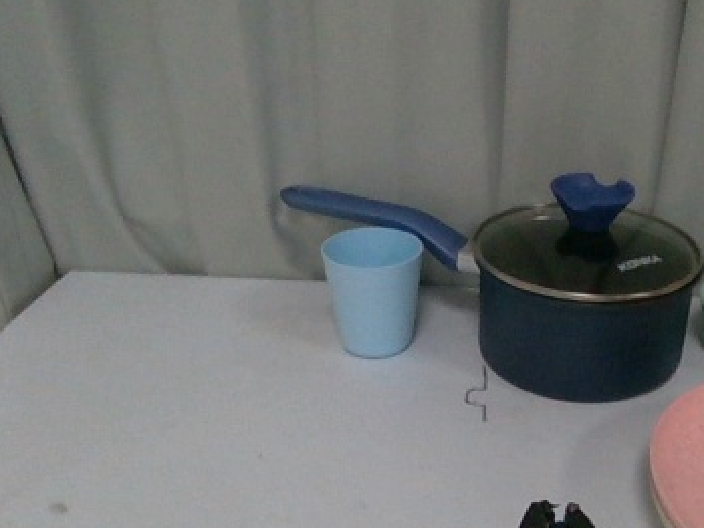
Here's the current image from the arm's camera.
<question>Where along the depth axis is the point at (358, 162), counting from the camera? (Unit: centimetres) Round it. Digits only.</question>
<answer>67</answer>
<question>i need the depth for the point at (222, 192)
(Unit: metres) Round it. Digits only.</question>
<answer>0.71</answer>
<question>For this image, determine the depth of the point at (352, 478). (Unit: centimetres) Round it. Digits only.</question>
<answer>50</answer>
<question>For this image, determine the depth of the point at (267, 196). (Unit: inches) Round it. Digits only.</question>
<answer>28</answer>
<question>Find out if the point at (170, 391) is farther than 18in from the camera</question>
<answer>yes</answer>
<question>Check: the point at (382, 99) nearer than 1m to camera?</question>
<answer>yes</answer>
